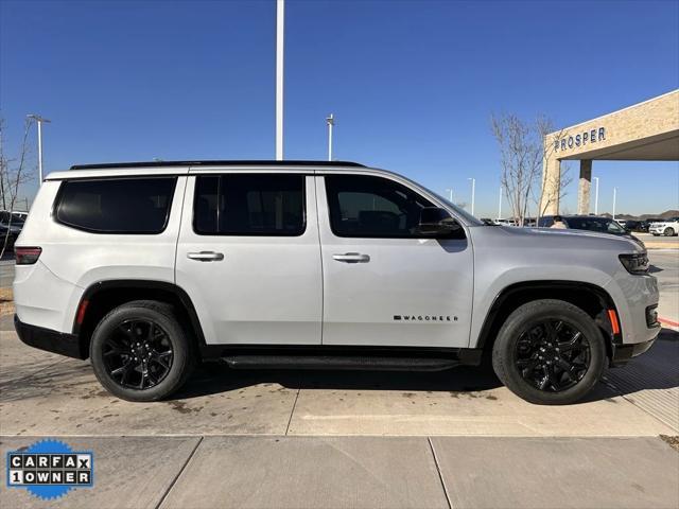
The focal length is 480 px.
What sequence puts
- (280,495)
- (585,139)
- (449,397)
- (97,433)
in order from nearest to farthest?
(280,495)
(97,433)
(449,397)
(585,139)

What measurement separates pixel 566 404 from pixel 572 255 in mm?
1266

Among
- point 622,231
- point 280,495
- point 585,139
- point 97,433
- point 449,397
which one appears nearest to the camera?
point 280,495

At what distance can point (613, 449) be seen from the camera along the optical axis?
3.31 meters

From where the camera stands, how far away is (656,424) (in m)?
3.70

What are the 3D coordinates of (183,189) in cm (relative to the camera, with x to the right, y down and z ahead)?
(-132, -55, 407)

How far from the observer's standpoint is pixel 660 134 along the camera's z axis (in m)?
23.8

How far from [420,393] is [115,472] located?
8.19ft

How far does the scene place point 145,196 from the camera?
4.09 m

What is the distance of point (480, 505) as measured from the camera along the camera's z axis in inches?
106

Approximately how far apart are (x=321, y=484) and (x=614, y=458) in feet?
6.41

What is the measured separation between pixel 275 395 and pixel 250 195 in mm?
1774

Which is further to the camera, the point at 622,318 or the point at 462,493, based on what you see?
the point at 622,318

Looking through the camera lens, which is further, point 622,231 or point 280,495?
point 622,231

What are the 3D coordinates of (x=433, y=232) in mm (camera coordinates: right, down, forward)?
(736, -170, 3770)

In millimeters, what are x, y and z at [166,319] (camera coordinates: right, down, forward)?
(-1432, 539, 3971)

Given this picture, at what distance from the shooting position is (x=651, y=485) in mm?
2885

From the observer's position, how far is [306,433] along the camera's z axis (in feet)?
11.6

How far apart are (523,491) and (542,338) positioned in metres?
1.46

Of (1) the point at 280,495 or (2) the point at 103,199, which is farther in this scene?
(2) the point at 103,199

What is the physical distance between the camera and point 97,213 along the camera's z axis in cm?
409

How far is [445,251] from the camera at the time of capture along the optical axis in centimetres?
385

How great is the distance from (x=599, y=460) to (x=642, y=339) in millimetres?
1272
